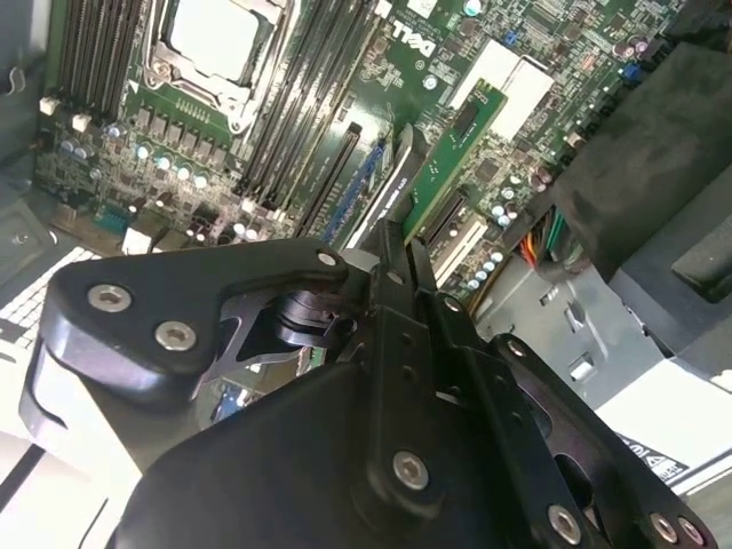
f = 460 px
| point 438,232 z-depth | 31.0 cm. |
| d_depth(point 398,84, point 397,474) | 20.4 cm. |
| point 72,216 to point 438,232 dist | 25.1 cm. |
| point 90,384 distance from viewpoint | 7.0 cm. |
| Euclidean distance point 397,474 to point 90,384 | 4.9 cm. |
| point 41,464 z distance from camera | 146.0 cm. |
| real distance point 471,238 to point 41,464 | 173.9 cm. |
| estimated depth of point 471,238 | 30.5 cm. |
